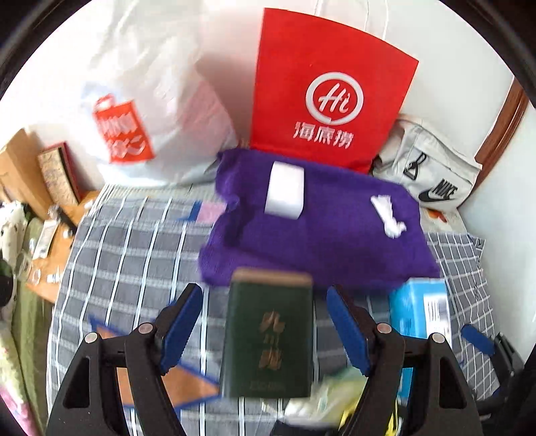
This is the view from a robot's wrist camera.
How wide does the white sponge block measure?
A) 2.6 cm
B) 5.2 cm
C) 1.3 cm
B) 5.2 cm
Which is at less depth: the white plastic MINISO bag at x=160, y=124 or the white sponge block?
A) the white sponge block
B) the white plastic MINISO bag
B) the white plastic MINISO bag
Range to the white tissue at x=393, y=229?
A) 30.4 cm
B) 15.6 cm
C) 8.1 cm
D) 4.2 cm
A) 30.4 cm
